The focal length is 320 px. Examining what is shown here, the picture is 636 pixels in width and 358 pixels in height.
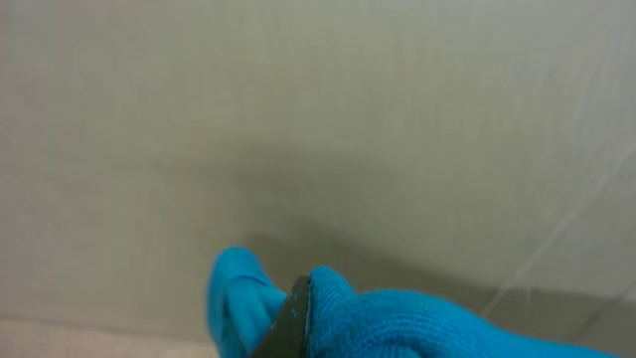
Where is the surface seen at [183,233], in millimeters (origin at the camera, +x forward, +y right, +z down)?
(319, -134, 53)

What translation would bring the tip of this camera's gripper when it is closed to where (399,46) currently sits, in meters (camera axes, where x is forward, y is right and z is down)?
(0.097, 0.049, -0.114)

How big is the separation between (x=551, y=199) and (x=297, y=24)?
0.811 feet

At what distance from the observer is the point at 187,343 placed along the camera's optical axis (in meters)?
0.475

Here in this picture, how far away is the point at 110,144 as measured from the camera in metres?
0.250

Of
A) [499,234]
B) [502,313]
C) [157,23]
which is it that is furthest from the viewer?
[502,313]

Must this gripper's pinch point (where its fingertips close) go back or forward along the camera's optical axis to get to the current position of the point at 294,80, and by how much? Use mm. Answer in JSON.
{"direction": "forward", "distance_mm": 114}

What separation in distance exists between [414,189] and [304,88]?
12.4 centimetres

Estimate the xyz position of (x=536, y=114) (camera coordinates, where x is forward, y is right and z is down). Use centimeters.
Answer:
(21.9, 14.9, -4.4)

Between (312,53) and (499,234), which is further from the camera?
(499,234)

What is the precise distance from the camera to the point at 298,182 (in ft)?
0.875

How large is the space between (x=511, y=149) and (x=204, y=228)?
10.76 inches

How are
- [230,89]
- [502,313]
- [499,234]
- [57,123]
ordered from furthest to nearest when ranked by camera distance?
[502,313] → [499,234] → [57,123] → [230,89]

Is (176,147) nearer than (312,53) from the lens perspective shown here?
No

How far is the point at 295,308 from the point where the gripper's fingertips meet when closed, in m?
0.025

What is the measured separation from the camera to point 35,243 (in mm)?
347

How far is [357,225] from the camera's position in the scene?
298 millimetres

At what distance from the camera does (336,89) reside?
212mm

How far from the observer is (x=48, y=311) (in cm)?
46.3

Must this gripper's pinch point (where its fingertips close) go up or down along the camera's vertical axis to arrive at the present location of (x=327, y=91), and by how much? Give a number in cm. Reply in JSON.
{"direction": "up", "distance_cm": 9.2}

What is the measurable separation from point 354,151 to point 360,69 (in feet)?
0.209

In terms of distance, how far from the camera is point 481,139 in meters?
0.233

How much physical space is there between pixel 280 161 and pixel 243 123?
0.041 m

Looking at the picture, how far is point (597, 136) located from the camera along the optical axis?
9.02 inches

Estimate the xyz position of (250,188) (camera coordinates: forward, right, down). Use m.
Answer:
(0.274, -0.058, 0.007)

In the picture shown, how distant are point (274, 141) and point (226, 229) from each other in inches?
4.62

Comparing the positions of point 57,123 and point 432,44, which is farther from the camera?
point 57,123
